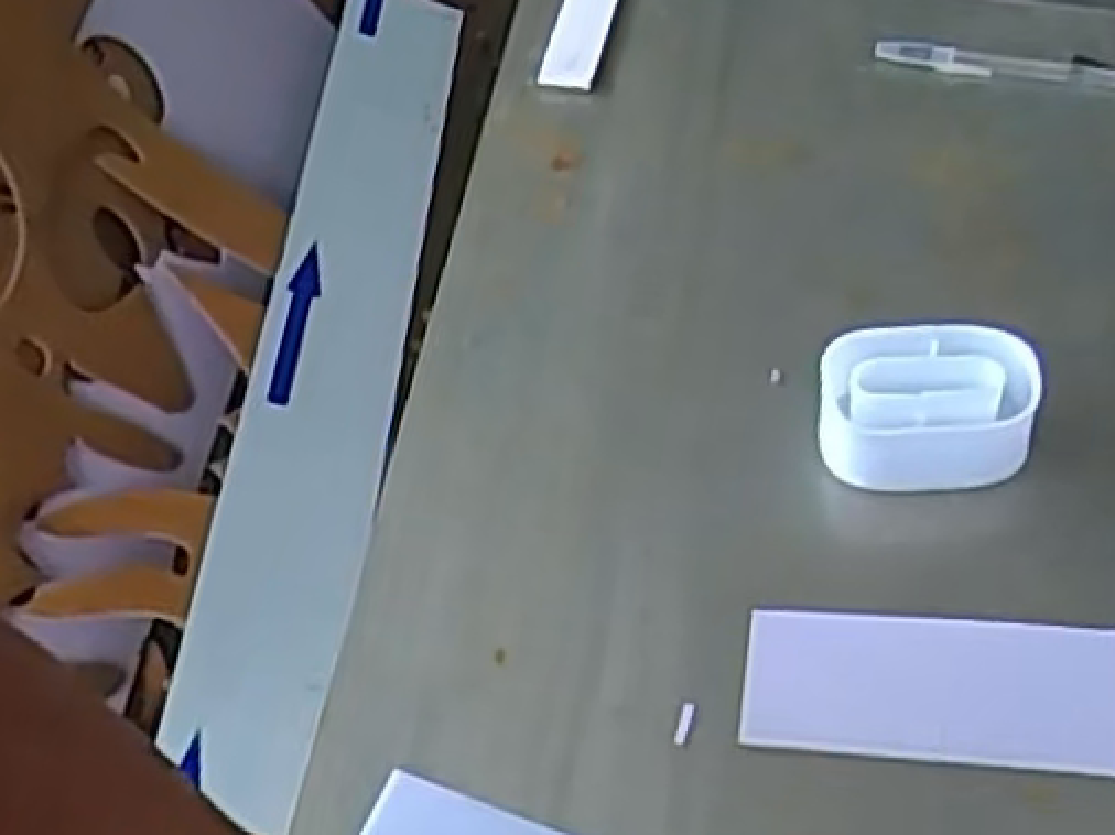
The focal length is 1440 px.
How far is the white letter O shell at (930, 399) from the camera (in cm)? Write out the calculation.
Edge pixels: (818, 408), (1039, 408)
True size ≈ 8.9 cm
Size in the image = 1039 - 818 = 221 px
Distance from the camera = focal length · true size / size in the image = 1440 · 8.9 / 221 = 58.0 cm
